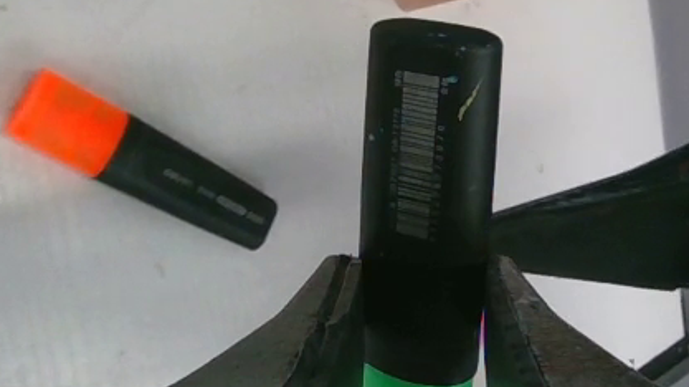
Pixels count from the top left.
Input: I need the length of the orange-capped highlighter. Use mm. Roughly is fine. Spell it out.
Output: one hundred three millimetres
Input: How wide is the orange-capped highlighter, for grasping purposes (mm)? Roughly is fine. Spell it out.
Output: twenty-five millimetres
